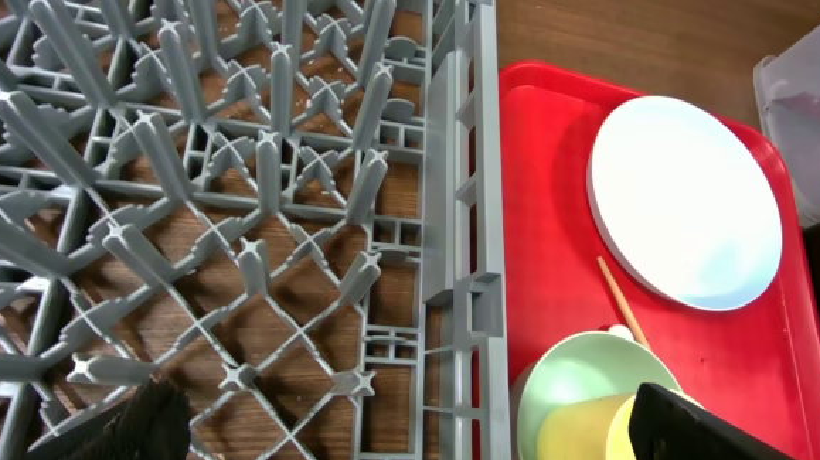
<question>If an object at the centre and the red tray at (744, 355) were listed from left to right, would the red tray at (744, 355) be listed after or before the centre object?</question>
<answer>After.</answer>
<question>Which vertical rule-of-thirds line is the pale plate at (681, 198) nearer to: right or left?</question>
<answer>Right.</answer>
